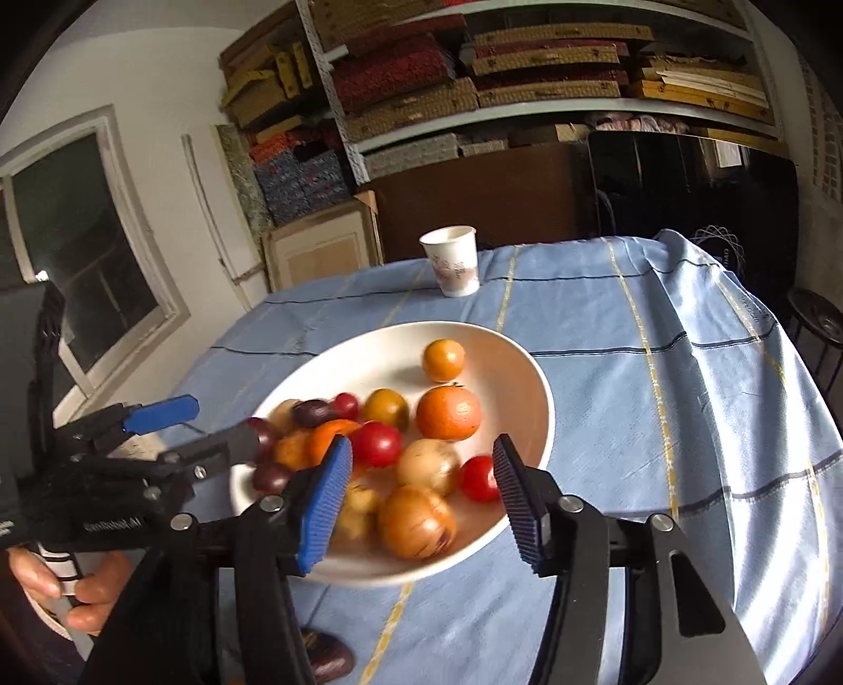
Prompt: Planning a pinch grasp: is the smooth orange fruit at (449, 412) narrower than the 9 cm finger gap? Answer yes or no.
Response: yes

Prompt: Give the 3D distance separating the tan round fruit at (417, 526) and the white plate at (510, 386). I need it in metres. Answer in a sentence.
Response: From the tan round fruit at (417, 526) to the white plate at (510, 386) it is 0.138 m.

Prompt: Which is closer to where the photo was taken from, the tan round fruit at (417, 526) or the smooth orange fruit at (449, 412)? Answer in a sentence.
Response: Measured from the camera, the closer of the tan round fruit at (417, 526) and the smooth orange fruit at (449, 412) is the tan round fruit.

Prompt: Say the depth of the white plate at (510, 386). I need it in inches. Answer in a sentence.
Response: The range from the camera to the white plate at (510, 386) is 9.7 in.

